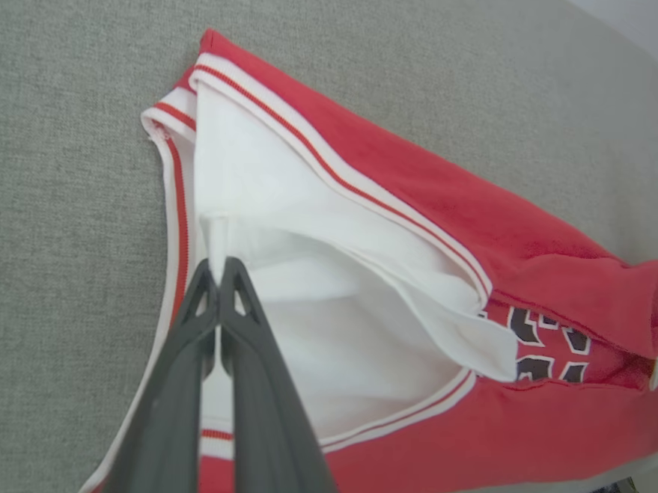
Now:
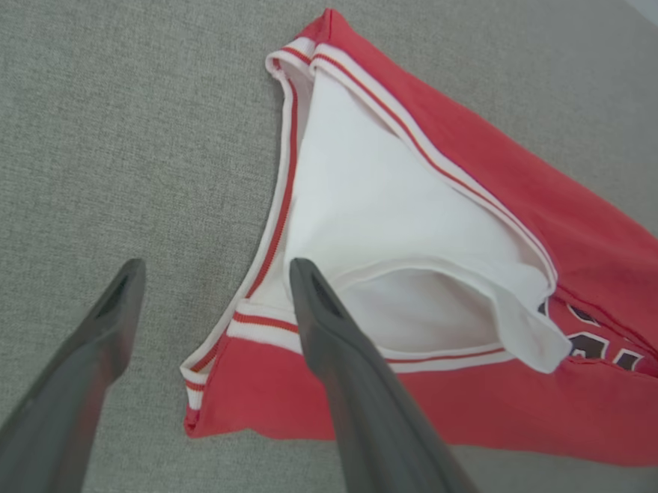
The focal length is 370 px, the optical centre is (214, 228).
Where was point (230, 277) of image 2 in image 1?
[123, 381]
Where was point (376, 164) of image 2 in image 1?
[275, 230]
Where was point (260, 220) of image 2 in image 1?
[153, 308]
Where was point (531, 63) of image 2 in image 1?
[445, 74]
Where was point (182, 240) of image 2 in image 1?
[58, 350]
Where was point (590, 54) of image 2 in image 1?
[507, 53]
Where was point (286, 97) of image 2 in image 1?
[165, 163]
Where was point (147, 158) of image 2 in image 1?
[3, 259]
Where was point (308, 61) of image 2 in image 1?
[186, 119]
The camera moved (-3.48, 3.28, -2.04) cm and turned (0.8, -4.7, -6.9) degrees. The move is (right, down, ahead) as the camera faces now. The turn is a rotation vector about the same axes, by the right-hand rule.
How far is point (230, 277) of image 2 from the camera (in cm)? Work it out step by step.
Match in image 1: (123, 381)
Lens distortion: small
Without the rotation = (123, 381) rotated by (-0.8, 4.7, 6.9) degrees = (136, 374)
Shift in y = 374 − 277 = 97 px
Pixels from centre = 374 − 228 = 146 px
Depth = (focal length × move down − pixels from centre × move ahead) ÷ shift = (370 × 3.28 − 146 × (-2.04)) ÷ 97 = (1213.6 − (-297.84)) ÷ 97 = 1511.44 ÷ 97 = 15.6 cm
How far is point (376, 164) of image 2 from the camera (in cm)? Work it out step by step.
Match in image 1: (275, 230)
Lens distortion: small
Without the rotation = (275, 230) rotated by (-0.8, 4.7, 6.9) degrees = (306, 245)
Shift in y = 245 − 164 = 81 px
Pixels from centre = 245 − 228 = 17 px
Depth = (focal length × move down − pixels from centre × move ahead) ÷ shift = (370 × 3.28 − 17 × (-2.04)) ÷ 81 = (1213.6 − (-34.68)) ÷ 81 = 1248.28 ÷ 81 = 15.4 cm
